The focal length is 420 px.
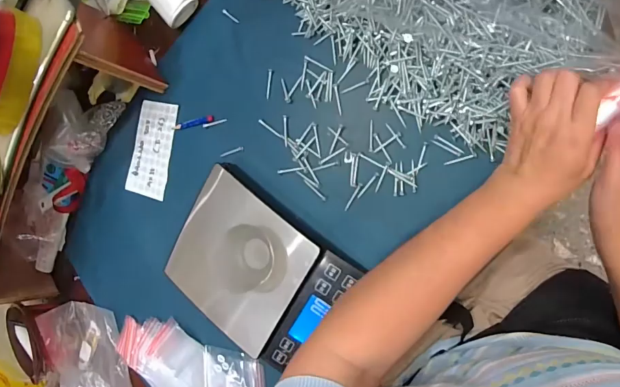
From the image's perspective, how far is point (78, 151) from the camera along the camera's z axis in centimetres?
57.1

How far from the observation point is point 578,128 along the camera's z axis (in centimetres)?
26.9

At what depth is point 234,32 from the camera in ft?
1.685

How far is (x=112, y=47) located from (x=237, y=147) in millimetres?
255

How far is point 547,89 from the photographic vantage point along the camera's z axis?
0.280 metres

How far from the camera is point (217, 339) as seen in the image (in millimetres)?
511

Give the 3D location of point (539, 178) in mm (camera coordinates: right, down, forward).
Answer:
(179, -11, 297)

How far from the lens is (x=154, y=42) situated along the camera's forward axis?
1.904 ft

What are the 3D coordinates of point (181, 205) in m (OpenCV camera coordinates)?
(-0.174, 0.018, 0.547)

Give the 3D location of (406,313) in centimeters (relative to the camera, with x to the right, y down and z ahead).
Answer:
(6.9, 9.2, 30.5)

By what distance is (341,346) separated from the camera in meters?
0.303

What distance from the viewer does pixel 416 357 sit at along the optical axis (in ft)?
1.372

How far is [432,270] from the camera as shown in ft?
1.012
